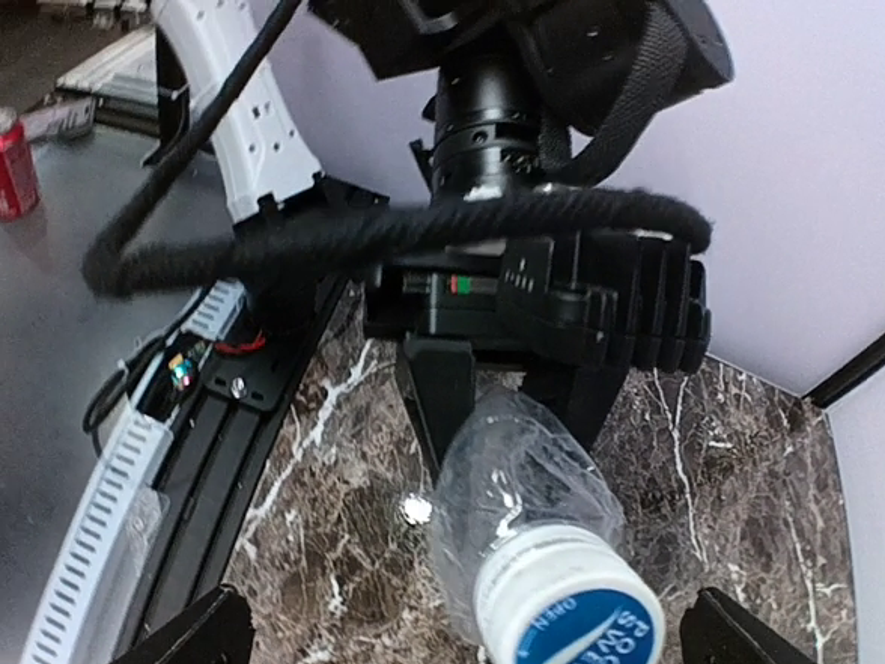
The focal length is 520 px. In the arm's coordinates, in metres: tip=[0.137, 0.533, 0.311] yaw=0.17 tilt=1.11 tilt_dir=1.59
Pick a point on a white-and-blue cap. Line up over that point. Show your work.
White-and-blue cap: at (568, 630)
Where the gripper would land: (469, 624)
Error right in the image ≈ 0.011 m
Error up in the image ≈ -0.004 m
Image right, in the arm's axes = (cos(yaw), sin(yaw)) = (cos(0.17), sin(0.17)) = (0.986, 0.169)
Image up, in the arm's axes = (-sin(yaw), cos(yaw)) = (-0.169, 0.986)
Move = error right * image right + error up * image up = 0.011 * (0.986, 0.169) + (-0.004) * (-0.169, 0.986) = (0.012, -0.002) m
New position = tip + move = (0.137, 0.533) + (0.012, -0.002) = (0.149, 0.531) m
Distance to move = sqrt(0.012^2 + (-0.002)^2) = 0.012 m
Lined up before the move (within 0.02 m)? 0.012 < 0.02, so yes
